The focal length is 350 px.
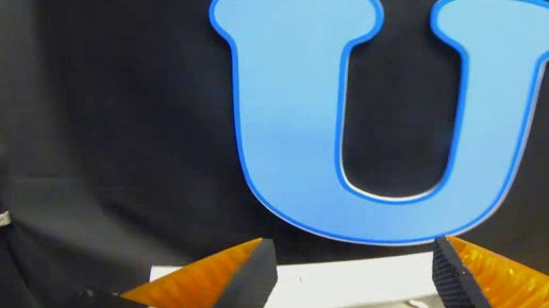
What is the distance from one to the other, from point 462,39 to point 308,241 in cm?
31.4

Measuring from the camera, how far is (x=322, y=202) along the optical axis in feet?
1.19

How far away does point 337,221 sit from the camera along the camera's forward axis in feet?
1.21

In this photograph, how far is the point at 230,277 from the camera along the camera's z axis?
4.90 inches

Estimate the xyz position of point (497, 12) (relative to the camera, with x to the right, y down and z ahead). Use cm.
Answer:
(18.0, -12.8, 21.1)

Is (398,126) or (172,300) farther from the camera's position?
(398,126)

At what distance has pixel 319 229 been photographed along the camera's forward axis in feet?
1.25

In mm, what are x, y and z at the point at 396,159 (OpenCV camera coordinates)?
(116, 9, 315)

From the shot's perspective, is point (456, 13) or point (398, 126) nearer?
point (456, 13)

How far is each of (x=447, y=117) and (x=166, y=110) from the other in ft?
1.00

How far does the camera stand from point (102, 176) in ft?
1.66

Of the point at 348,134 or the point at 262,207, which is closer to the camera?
the point at 348,134

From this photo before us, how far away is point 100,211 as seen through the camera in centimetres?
54.6

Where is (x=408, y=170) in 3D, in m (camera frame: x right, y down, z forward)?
(0.129, 0.021, 0.316)

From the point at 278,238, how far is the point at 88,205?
351 mm

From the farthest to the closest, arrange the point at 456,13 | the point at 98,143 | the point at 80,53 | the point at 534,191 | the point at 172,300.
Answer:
the point at 98,143 → the point at 80,53 → the point at 534,191 → the point at 456,13 → the point at 172,300

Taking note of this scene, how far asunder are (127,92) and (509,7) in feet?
1.41

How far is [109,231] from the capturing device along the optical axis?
21.97 inches

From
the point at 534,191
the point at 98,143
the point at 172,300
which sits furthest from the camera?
the point at 98,143

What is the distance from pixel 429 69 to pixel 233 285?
0.25 m

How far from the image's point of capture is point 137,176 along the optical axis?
469 millimetres

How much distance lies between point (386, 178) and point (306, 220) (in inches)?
4.27

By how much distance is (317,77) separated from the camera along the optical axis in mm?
298
